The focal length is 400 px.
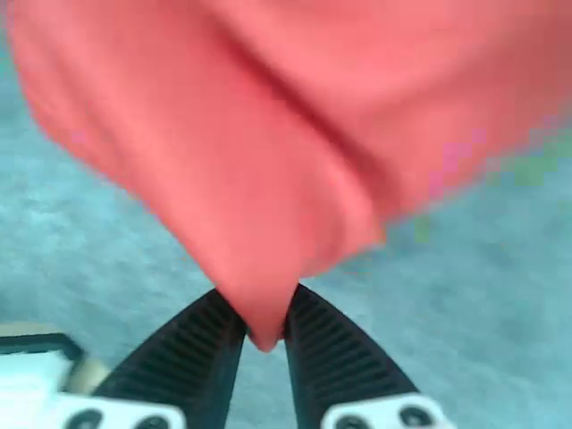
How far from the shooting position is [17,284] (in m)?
0.169

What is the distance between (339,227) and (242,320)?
5.2cm

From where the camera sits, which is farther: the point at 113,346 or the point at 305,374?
the point at 113,346

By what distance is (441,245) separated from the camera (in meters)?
0.165

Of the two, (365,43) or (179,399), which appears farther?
(365,43)

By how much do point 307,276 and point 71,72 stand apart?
0.111m

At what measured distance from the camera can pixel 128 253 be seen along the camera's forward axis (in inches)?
6.44

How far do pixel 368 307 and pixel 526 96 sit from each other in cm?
10.2

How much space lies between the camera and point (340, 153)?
0.462 ft

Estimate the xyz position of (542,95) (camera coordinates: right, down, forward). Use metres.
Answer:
(0.083, -0.040, 0.135)

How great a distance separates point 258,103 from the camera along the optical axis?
133mm

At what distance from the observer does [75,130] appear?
13.4 centimetres

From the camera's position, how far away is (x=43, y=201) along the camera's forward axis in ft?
0.504

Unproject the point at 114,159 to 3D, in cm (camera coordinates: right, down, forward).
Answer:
(-6.1, -1.9, 13.7)

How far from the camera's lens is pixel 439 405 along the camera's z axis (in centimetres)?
20.5

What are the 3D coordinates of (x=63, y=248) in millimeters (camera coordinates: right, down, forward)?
(-93, 13, 162)

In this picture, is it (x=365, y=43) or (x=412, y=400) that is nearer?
(x=412, y=400)

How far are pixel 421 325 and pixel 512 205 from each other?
0.216ft

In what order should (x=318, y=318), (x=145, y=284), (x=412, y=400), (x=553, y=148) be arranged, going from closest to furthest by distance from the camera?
1. (x=412, y=400)
2. (x=318, y=318)
3. (x=553, y=148)
4. (x=145, y=284)

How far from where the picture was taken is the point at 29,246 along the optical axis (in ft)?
0.530

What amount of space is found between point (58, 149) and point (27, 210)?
3.0cm

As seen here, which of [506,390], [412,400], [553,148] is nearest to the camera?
[412,400]

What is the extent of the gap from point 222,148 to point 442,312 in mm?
120
